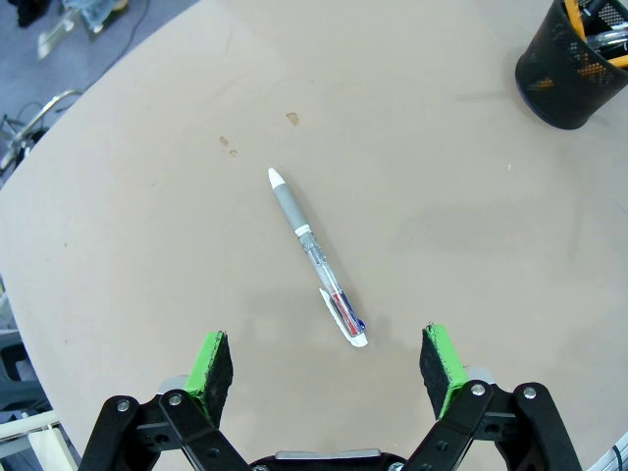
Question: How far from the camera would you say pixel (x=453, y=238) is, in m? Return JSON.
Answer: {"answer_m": 0.237}

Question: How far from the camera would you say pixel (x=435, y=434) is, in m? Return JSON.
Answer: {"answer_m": 0.078}

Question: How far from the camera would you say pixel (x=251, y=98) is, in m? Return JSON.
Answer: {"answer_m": 0.271}

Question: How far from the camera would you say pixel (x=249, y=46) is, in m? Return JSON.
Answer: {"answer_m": 0.278}

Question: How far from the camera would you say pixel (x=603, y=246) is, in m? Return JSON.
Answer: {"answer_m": 0.217}

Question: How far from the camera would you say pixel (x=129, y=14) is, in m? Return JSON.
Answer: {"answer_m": 1.381}

